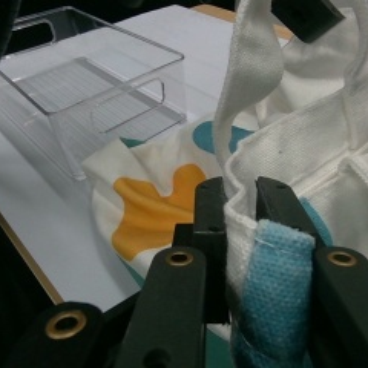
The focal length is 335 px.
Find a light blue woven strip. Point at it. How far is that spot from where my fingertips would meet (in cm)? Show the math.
Where the fingertips would meet: at (237, 203), depth ≈ 11.2 cm
Light blue woven strip: at (278, 288), depth ≈ 7.0 cm
Forward = object depth - fingertip depth = 7.0 - 11.2 = -4.2 cm
Right of the fingertips ≈ 0.5 cm
Down from the fingertips ≈ 1.6 cm
Total distance = √(forward² + right² + down²) = √((-4.2)² + 0.5² + 1.6²) = 4.5 cm
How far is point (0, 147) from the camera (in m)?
0.367
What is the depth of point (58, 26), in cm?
48.1
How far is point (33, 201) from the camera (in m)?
0.310
